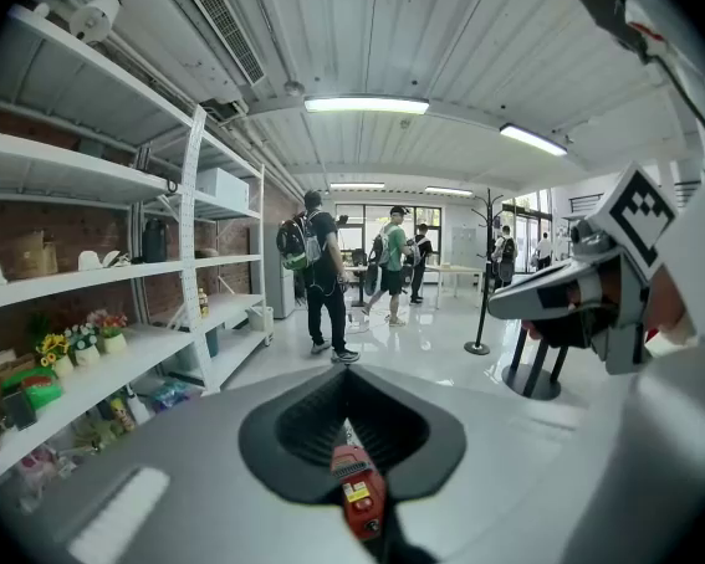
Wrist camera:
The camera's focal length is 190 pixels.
Find how much deeper point column 393, row 221 is than point column 260, row 240 in this image. Roughly is fine. Tell me briefly.
Answer: Roughly 0.7 metres.
Find the distance between point column 414, row 224 and the camera. Roughly is fine. Tell me briefly.
Answer: That's 5.3 metres.
Between point column 393, row 221 and point column 476, row 126, what's the distance? Roughly is fine. Tell me briefly.
Answer: Roughly 1.6 metres in a straight line.
Work out how far point column 476, row 126 is from the camera's viewpoint. Roughly is fine. Tell me briefly.
Answer: It's about 1.6 metres away.
How far does point column 313, row 322 lie from the point of view of this shot? Roughly is fine. Tell me briefly.
Answer: Approximately 1.8 metres.
What's the range from the camera to point column 353, row 134? Roughly is fine. Tell me briefly.
Answer: Point column 353, row 134 sits about 2.4 metres away.
